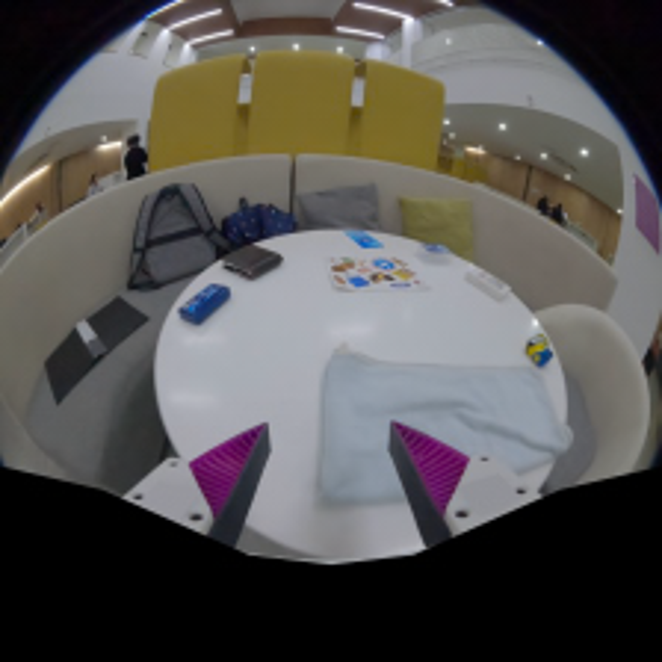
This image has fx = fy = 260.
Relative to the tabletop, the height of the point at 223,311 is zero millimetres.
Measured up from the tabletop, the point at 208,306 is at sixteen millimetres.
